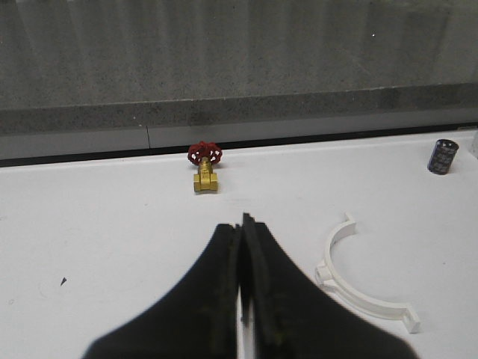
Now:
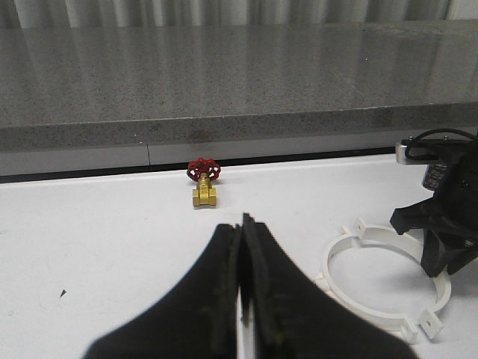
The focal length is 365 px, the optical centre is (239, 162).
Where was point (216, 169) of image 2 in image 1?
[217, 153]
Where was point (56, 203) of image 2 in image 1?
[55, 188]
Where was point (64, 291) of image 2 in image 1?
[64, 279]
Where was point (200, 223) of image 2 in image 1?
[202, 209]
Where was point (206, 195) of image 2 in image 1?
[207, 180]
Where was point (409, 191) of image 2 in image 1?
[414, 176]
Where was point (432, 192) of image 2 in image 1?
[437, 176]
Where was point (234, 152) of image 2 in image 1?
[235, 134]
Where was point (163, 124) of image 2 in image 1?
[162, 106]
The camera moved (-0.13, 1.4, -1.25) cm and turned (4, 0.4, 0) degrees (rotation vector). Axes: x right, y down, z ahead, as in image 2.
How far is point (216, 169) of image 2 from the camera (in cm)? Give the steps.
In image 1: (217, 153)
Lens distortion: small
Corrected for the turn = (217, 153) rotated by (-4, -0.4, 0) degrees = (214, 178)
Parallax in y = 178 - 169 = 9 px, too small to triangulate
Estimated depth ~ 57.4 cm
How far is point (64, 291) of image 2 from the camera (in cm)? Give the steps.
In image 1: (64, 279)
Lens distortion: small
Corrected for the turn = (64, 279) rotated by (-4, -0.4, 0) degrees = (56, 308)
Parallax in y = 308 - 291 = 17 px
Pixels from centre = 308 - 162 = 146 px
Depth = (focal length * move down - pixels from centre * move ahead) / parallax = (365 * 1.4 - 146 * (-1.25)) / 17 = (511 - (-182.5)) / 17 = 693.5 / 17 = 40.8 cm
